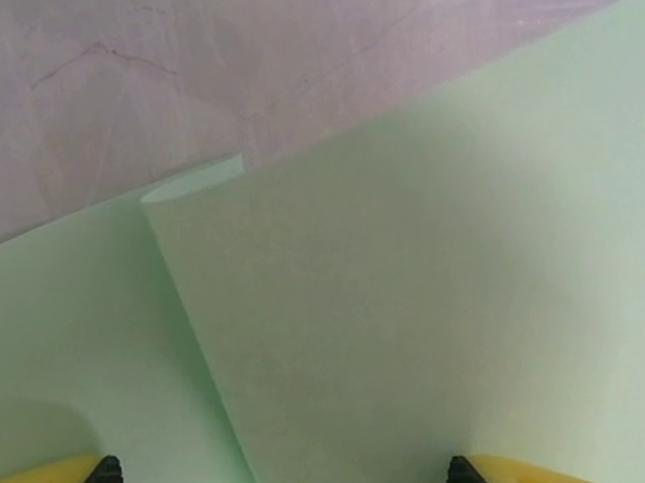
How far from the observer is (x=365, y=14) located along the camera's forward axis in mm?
122

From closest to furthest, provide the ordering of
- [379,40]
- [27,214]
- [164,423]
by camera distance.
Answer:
[27,214], [164,423], [379,40]

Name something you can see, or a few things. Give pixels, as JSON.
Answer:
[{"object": "paper", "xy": [422, 308]}]

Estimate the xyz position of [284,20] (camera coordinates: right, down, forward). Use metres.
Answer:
(-0.006, -0.036, 0.108)

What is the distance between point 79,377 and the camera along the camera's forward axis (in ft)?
0.291

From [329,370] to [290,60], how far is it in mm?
54

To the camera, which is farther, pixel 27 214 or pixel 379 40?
pixel 379 40

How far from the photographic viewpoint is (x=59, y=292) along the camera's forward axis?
0.279 ft

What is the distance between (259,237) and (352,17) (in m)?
0.045

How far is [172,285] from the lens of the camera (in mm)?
99

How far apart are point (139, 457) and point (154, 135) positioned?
49 mm

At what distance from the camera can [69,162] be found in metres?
0.084

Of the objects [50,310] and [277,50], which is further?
[277,50]

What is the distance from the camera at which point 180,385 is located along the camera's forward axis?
0.102 meters

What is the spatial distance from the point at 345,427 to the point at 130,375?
0.137 ft

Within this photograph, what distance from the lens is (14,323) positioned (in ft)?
0.266

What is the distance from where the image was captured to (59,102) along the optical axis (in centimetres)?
8.2

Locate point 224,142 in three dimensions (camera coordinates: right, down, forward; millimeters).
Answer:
(-16, -16, 102)
